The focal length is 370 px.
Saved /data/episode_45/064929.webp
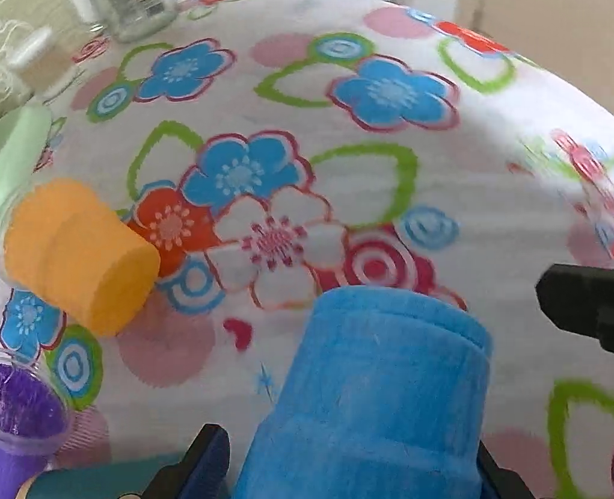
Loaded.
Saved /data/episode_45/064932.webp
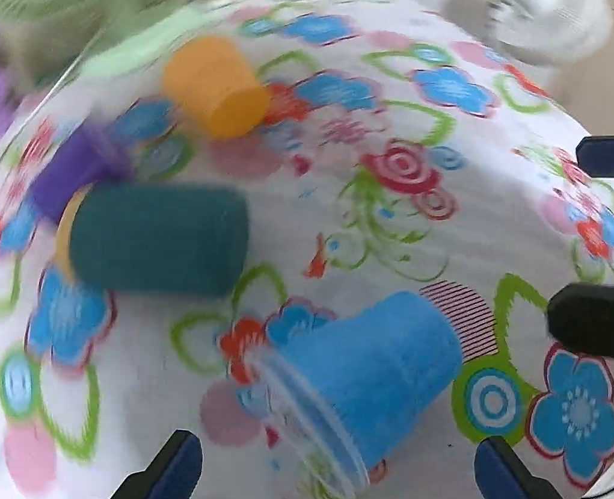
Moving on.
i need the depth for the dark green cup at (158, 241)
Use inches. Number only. 7
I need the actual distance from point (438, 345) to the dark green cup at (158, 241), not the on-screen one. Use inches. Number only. 6
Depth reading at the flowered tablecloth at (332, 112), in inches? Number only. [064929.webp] 9
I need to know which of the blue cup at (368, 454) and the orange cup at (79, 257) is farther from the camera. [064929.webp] orange cup
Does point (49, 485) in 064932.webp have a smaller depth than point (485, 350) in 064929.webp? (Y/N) N
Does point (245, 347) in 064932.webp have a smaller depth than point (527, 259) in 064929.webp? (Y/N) N
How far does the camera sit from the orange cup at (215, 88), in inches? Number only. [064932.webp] 10
